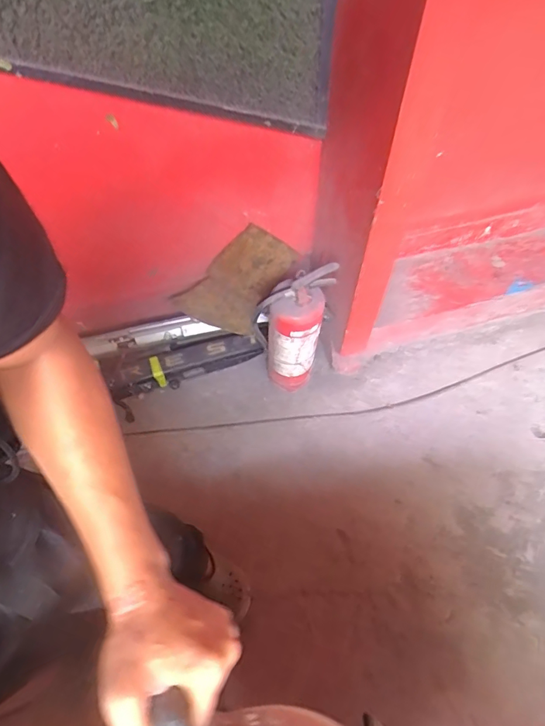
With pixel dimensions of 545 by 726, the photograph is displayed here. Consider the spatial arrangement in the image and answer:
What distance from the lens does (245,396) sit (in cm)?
142.7

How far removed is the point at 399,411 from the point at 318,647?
25.68 inches

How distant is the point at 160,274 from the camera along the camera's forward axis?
48.45 inches

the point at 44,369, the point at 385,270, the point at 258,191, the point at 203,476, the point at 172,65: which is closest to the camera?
the point at 44,369

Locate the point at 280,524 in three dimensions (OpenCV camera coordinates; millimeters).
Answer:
(22, 446, 1263)

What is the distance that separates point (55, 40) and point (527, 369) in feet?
4.341

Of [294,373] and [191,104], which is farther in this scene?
[294,373]

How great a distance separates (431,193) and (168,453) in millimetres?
1005

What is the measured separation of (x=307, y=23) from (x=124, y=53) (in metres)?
0.289

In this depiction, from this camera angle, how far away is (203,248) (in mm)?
1195

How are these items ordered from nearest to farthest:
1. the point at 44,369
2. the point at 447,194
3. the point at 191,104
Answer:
the point at 44,369 → the point at 191,104 → the point at 447,194

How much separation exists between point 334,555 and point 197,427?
0.522 meters

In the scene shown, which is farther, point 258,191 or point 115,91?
point 258,191

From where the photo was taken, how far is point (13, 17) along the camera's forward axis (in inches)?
24.54

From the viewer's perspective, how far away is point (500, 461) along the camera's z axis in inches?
48.87

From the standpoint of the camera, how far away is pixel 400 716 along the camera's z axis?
101.0 cm

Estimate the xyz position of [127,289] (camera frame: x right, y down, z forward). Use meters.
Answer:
(-0.397, -0.202, 1.251)

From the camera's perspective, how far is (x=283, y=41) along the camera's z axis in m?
0.737

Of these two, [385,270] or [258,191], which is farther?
[258,191]

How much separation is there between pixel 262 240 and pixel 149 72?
1.693ft

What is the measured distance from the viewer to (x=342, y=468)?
131.5 cm

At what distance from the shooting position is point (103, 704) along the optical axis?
0.300m

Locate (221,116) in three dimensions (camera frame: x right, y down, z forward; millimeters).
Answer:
(-96, -466, 865)
